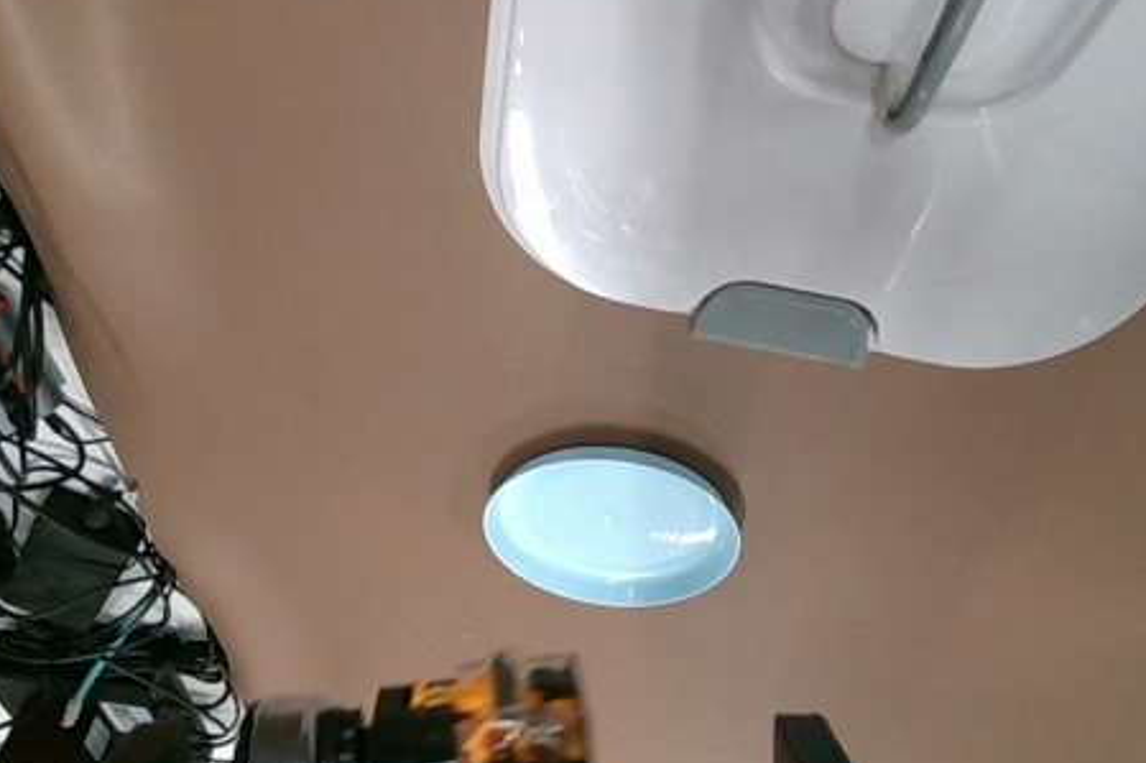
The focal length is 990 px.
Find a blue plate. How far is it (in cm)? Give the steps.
Pixel: (608, 526)
Opposite edges: (486, 526), (736, 526)
Size in pixels = 736 − 486 = 250 px
Real size ≈ 18.0 cm
Depth = focal length × real size ÷ size in pixels = 990 × 18.0 ÷ 250 = 71.3 cm
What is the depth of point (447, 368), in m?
0.63
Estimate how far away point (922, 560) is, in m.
0.70
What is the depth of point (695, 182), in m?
0.32
